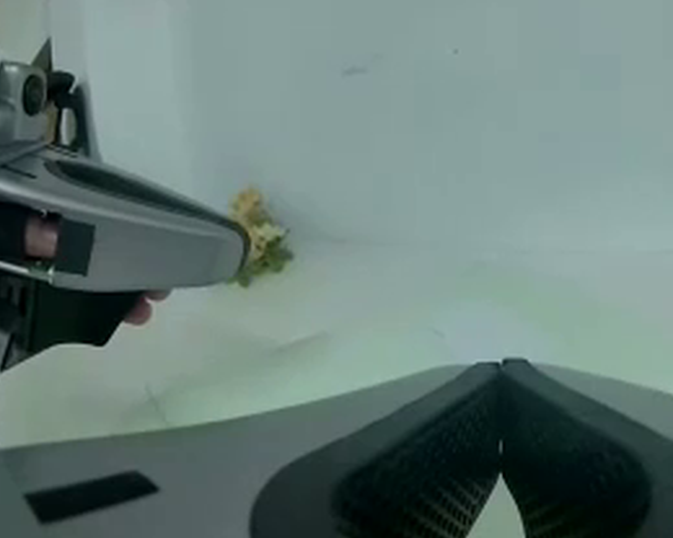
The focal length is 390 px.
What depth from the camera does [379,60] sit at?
50.9cm

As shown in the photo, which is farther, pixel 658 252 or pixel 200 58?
pixel 200 58

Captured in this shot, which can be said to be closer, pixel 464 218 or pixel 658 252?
pixel 658 252

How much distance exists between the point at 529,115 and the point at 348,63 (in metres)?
0.291

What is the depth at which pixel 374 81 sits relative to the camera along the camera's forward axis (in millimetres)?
529

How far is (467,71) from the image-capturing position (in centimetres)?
42.8

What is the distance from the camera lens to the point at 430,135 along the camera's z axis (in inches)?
19.80

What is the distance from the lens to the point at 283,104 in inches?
26.43

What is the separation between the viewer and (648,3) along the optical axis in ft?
0.820

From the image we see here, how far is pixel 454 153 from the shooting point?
1.607 feet

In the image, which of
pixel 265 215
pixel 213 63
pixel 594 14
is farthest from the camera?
pixel 213 63

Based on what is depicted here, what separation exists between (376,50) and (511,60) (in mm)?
204

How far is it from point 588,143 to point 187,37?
2.770 ft

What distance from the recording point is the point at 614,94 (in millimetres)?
319

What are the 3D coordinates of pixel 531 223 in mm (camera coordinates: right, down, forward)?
(245, -52, 457)

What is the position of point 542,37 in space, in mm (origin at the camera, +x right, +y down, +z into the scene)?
(218, -262, 346)

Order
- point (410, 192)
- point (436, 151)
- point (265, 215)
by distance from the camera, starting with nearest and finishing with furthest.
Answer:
point (436, 151) → point (410, 192) → point (265, 215)

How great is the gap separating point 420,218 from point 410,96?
17.9cm

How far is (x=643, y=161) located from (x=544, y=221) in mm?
148

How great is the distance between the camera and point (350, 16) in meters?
0.511

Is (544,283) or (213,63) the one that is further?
(213,63)

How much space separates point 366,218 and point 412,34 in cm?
29.7

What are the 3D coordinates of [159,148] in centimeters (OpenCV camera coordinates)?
(-42.1, -25.4, 92.0)
